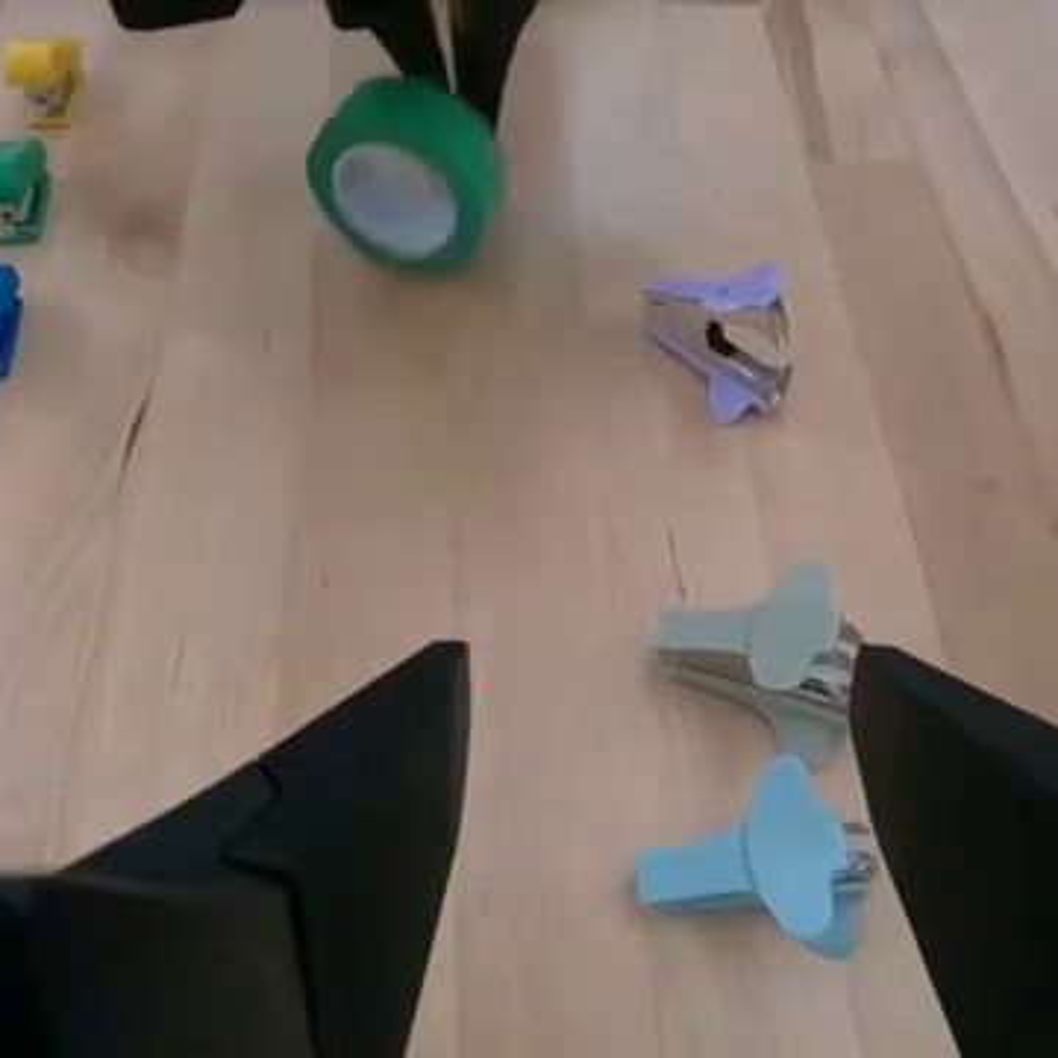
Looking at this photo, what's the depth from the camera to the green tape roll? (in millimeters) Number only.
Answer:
319
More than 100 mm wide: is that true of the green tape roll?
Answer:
no
